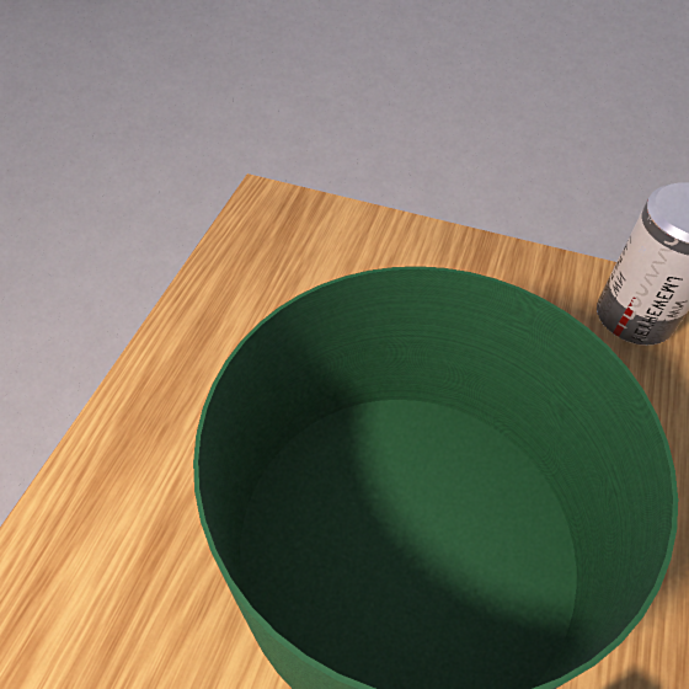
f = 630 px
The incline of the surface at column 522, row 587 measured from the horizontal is 0°.
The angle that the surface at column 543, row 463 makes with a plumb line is 2°.
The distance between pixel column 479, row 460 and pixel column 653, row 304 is 18.2 centimeters.
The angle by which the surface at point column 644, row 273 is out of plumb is 0°.
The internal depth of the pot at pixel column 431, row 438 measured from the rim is 14.6 centimeters.
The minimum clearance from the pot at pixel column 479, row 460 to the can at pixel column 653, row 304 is 13.8 centimeters.
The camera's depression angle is 53°.
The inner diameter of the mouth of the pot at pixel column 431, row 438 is 22.6 centimeters.
